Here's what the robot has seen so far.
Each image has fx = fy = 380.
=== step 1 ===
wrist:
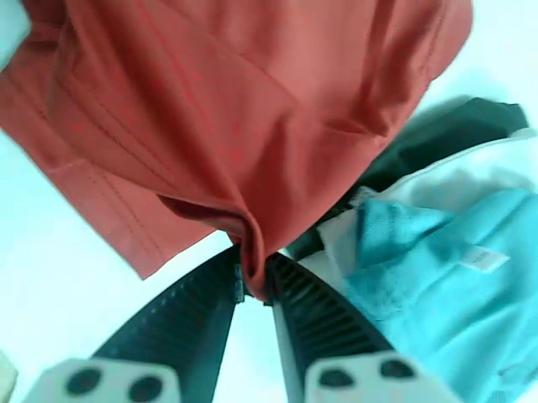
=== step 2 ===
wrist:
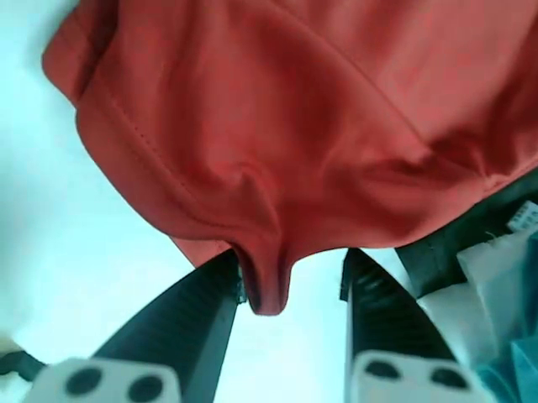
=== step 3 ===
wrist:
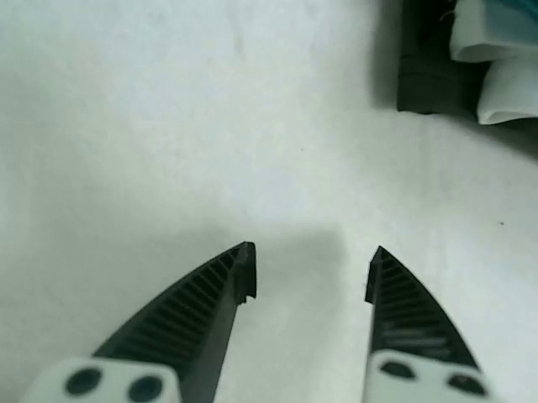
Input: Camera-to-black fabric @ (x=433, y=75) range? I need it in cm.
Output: approx. 12.8 centimetres
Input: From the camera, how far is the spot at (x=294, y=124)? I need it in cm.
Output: approx. 14.0 centimetres
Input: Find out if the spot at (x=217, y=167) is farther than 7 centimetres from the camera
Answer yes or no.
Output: yes
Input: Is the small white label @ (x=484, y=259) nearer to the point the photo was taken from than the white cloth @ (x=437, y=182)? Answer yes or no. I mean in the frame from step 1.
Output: yes
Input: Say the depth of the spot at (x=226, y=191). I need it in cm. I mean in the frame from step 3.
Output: approx. 13.7 centimetres
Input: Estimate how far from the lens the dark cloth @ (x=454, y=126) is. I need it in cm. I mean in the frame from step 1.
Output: approx. 21.5 centimetres
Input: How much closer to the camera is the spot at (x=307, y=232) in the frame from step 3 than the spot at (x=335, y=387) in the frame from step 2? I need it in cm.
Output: 4.9 centimetres
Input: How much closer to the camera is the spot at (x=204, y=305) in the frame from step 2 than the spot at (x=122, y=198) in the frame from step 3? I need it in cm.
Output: 3.3 centimetres
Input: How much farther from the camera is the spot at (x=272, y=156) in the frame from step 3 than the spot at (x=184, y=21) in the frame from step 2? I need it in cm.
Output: 2.5 centimetres
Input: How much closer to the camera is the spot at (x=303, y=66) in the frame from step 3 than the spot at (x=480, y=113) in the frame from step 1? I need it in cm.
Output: 7.7 centimetres
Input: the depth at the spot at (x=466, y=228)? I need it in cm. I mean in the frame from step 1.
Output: approx. 18.2 centimetres
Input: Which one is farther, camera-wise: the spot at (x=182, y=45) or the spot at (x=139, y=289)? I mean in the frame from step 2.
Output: the spot at (x=139, y=289)
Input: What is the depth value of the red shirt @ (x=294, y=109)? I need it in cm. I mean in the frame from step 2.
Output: approx. 13.0 centimetres
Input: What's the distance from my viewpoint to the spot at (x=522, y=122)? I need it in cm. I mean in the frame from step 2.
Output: approx. 13.6 centimetres
